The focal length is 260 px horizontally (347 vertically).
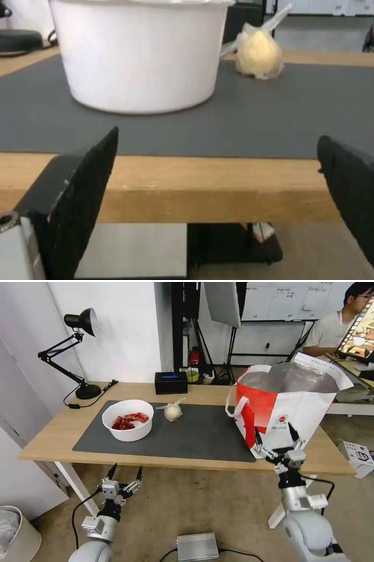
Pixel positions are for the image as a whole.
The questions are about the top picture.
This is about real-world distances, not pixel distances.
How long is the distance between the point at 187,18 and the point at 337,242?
1.44 meters

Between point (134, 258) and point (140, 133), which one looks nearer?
point (140, 133)

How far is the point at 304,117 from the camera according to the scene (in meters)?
0.29

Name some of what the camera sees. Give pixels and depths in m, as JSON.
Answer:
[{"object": "bowl", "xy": [138, 52], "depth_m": 0.242}]

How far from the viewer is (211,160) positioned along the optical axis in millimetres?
208

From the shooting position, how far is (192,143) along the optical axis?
0.748 feet

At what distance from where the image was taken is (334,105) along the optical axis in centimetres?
32.5

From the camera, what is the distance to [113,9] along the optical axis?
22.7 cm

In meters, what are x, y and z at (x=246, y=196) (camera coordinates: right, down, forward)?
(0.041, 0.030, 0.180)

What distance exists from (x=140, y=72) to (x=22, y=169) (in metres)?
0.12

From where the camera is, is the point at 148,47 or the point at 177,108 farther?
the point at 177,108

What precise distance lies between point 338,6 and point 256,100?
3097 mm

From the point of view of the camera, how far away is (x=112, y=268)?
111.1cm

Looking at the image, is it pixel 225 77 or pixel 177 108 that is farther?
pixel 225 77

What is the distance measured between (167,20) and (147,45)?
25 mm

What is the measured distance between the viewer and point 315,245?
4.335 feet

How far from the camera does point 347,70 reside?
52.1cm

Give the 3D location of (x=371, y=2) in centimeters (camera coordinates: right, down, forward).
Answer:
(203.8, -114.4, 279.4)
